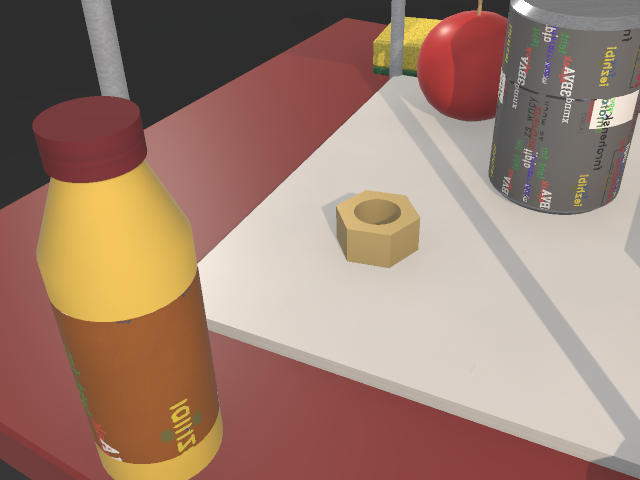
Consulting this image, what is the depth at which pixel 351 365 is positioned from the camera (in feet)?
0.997

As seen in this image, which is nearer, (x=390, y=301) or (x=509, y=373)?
(x=509, y=373)

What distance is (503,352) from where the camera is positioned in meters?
0.308

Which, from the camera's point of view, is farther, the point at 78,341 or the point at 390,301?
the point at 390,301

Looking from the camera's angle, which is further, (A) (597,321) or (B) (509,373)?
(A) (597,321)

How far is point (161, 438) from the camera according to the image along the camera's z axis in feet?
0.819

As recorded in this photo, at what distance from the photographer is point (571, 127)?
36.0 centimetres

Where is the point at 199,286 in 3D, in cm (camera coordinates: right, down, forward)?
(-4.1, 1.6, 24.0)

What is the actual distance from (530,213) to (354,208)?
0.104 metres

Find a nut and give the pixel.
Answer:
(377, 238)

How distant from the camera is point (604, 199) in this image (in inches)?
15.35

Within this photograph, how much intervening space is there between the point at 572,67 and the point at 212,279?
204 millimetres

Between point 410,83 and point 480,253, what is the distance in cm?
22.3

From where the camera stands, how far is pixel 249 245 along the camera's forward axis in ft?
1.241

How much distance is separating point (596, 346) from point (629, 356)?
14 mm

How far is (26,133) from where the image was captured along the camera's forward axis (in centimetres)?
253.7

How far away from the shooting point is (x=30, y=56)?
317.0 centimetres

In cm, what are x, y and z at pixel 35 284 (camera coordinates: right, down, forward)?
(-14.7, 2.3, 36.7)
